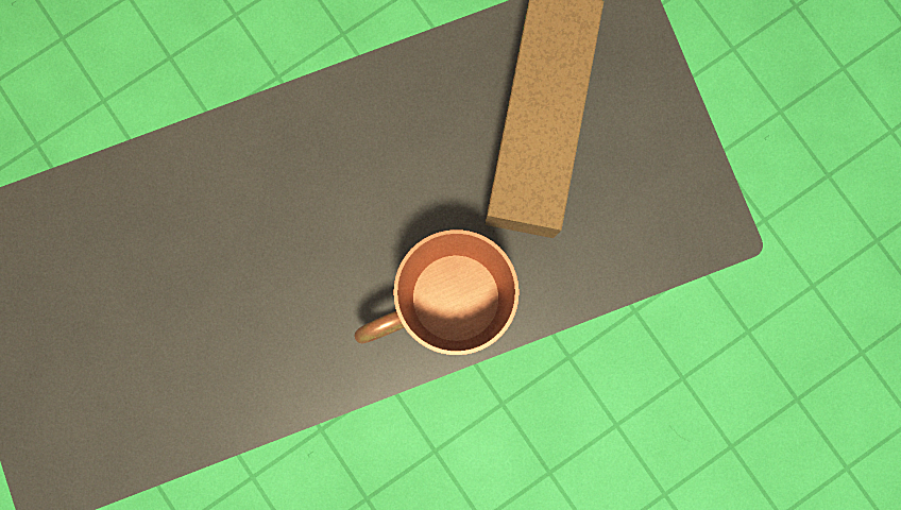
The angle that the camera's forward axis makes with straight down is 6 degrees.
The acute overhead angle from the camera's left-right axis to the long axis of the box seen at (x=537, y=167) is 79 degrees.
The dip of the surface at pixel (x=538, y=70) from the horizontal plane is 0 degrees.
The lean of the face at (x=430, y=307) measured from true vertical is 90 degrees.
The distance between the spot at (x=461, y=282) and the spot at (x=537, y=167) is 3.7 in.
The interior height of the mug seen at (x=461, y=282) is 2.7 in.
